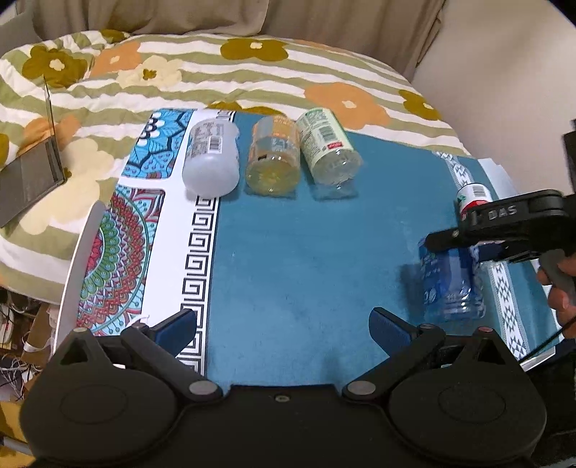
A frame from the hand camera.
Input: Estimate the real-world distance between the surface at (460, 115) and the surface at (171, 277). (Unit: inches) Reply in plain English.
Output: Going straight from the surface at (460, 115) to the surface at (171, 277) covers 51.2 in.
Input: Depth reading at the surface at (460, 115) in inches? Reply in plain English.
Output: The distance between the lens and the surface at (460, 115) is 35.8 in.
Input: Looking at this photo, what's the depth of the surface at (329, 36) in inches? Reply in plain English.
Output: The distance between the lens and the surface at (329, 36) is 42.0 in.
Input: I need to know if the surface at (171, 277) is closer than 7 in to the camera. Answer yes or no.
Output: No.
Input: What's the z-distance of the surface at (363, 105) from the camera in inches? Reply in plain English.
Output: The z-distance from the camera to the surface at (363, 105) is 30.8 in.
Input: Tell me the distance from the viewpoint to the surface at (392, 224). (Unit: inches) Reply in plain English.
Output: The z-distance from the camera to the surface at (392, 224) is 12.8 in.
